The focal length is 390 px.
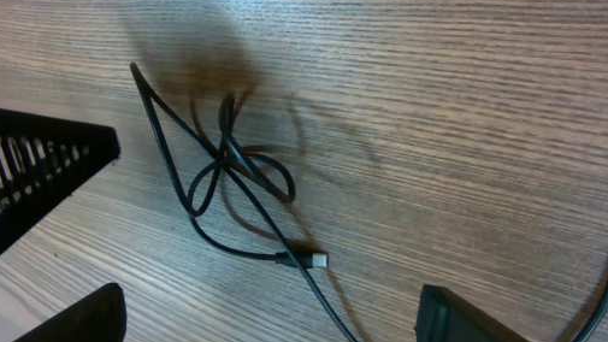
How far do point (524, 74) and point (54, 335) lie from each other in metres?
0.174

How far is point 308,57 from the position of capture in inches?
7.63

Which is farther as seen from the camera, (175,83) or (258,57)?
(175,83)

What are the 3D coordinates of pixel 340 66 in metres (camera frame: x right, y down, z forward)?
(0.017, -0.050, 0.189)

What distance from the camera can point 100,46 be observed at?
250 mm

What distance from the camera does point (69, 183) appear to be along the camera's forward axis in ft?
0.558

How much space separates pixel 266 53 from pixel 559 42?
127mm

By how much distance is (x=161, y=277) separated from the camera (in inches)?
10.94

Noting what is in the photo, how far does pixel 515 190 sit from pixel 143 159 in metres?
0.217

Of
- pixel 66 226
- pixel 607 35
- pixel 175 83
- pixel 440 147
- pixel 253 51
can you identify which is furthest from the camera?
pixel 66 226

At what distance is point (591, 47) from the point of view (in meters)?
0.149

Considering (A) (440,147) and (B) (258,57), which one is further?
(B) (258,57)

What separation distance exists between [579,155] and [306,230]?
0.128 meters

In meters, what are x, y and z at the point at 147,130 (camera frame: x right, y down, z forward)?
(-0.103, -0.027, 0.250)

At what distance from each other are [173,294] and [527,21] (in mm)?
263

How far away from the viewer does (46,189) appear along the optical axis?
16.2 cm

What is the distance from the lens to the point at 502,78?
163 millimetres

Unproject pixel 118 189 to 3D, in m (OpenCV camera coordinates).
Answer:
(-0.135, 0.014, 0.276)

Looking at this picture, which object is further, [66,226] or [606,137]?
[66,226]

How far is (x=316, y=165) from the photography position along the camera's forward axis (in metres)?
0.206

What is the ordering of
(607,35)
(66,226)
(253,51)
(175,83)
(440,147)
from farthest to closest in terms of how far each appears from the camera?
(66,226) → (175,83) → (253,51) → (440,147) → (607,35)

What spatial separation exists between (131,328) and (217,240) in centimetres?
13.2

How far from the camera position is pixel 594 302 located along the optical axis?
17.0 cm
